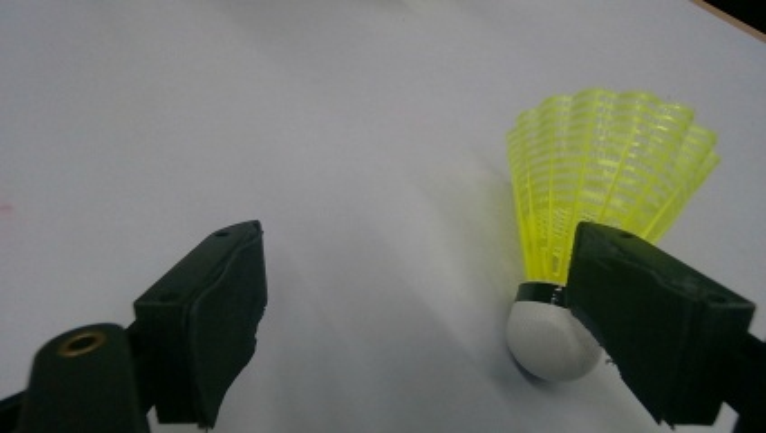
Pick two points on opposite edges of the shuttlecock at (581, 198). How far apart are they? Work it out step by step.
Actual size: about 7.6 cm
Endpoints: (508, 321), (646, 92)
Size in pixels = sqrt((646 - 508)^2 + (321 - 92)^2) = 267 px
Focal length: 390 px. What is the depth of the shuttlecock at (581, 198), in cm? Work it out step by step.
Distance = focal length * actual size / size in pixels = 390 * 7.6 / 267 = 11.1 cm
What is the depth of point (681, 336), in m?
0.062
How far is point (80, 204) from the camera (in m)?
0.128
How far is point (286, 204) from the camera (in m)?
0.143
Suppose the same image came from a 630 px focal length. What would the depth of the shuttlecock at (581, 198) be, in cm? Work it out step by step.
Distance = focal length * actual size / size in pixels = 630 * 7.6 / 267 = 17.9 cm
